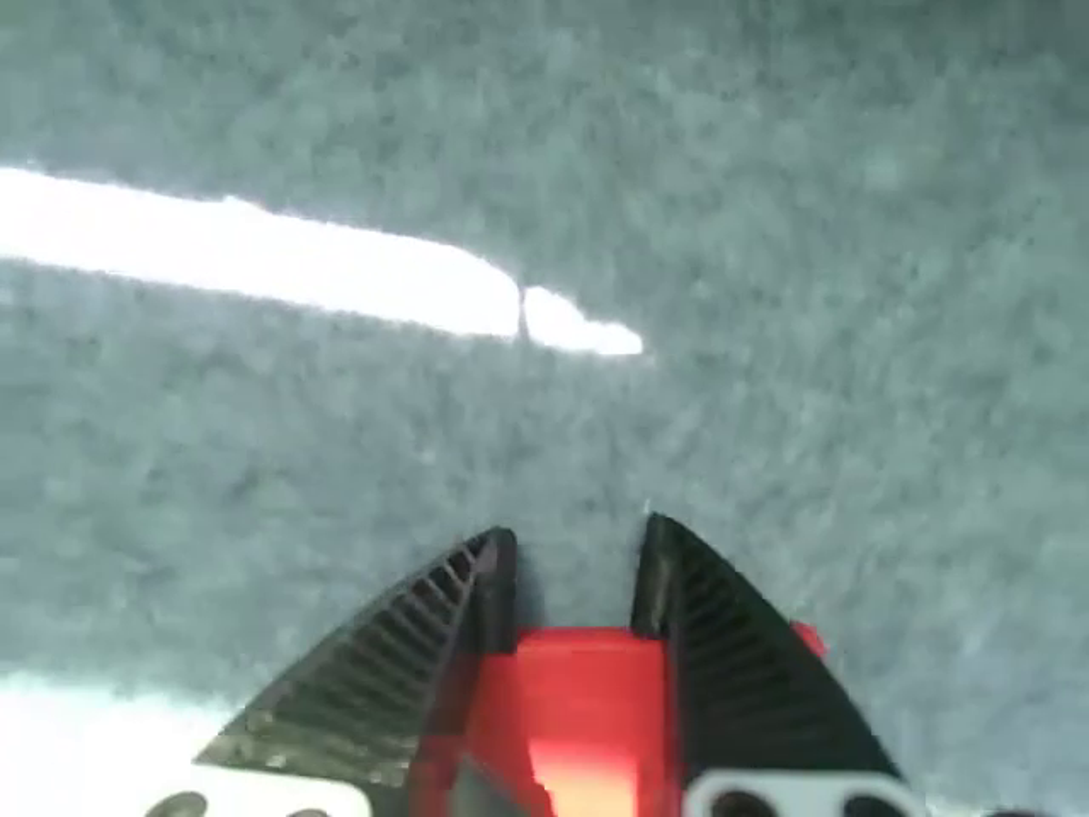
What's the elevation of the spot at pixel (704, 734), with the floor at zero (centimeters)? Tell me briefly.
Relative to the floor, the height of the spot at pixel (704, 734) is 3.9 cm.
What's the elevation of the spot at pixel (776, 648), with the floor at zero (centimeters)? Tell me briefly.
Measured up from the floor, the spot at pixel (776, 648) is at 2.7 cm.
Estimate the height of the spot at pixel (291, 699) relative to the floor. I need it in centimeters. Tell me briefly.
Relative to the floor, the height of the spot at pixel (291, 699) is 3.4 cm.
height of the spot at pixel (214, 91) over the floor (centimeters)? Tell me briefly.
The spot at pixel (214, 91) is 0.0 cm above the floor.
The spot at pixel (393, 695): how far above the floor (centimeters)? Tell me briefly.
The spot at pixel (393, 695) is 3.2 cm above the floor.
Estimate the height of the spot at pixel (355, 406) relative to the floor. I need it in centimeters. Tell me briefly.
Relative to the floor, the height of the spot at pixel (355, 406) is 0.0 cm.
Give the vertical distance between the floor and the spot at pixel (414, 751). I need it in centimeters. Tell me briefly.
The spot at pixel (414, 751) is 4.0 cm above the floor.
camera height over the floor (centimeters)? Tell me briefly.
The lens's height over the floor is 12.0 cm.
